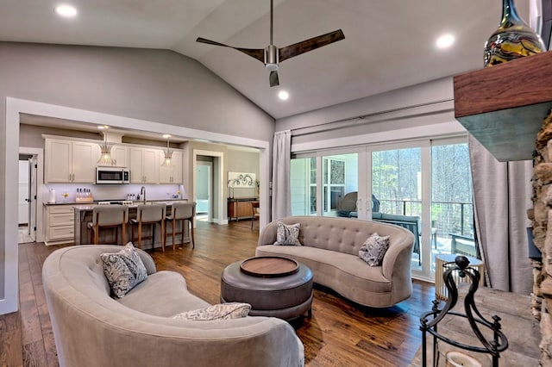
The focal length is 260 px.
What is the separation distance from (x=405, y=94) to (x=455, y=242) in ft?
7.45

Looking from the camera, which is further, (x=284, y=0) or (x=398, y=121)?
(x=398, y=121)

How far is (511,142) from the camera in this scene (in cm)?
139

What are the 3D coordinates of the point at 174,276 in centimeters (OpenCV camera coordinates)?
(-96, 88, 250)

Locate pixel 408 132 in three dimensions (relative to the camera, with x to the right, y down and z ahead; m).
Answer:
(2.00, -0.77, 3.96)

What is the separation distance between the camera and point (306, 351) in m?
2.14

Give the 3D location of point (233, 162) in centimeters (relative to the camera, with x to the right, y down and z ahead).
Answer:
(-165, -82, 1018)

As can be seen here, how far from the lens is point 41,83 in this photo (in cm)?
313

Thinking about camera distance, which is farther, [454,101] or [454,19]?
[454,19]

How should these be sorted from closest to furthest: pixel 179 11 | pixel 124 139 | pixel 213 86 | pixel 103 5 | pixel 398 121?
pixel 103 5, pixel 179 11, pixel 398 121, pixel 213 86, pixel 124 139

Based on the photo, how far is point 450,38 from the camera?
3025 millimetres

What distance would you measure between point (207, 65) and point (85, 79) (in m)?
1.98

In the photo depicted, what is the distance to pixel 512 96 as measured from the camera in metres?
0.85

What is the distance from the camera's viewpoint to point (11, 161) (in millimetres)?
2873

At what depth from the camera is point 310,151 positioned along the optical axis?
17.8ft

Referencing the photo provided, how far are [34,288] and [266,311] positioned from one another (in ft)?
10.9

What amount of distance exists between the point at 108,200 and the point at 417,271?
7.46 metres

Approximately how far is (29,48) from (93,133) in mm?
4469

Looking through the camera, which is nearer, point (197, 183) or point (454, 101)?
point (454, 101)

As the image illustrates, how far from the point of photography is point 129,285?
2164mm

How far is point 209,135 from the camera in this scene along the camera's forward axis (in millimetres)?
4836

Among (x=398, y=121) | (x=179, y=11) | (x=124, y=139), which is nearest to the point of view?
(x=179, y=11)

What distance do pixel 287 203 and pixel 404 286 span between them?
10.2 ft
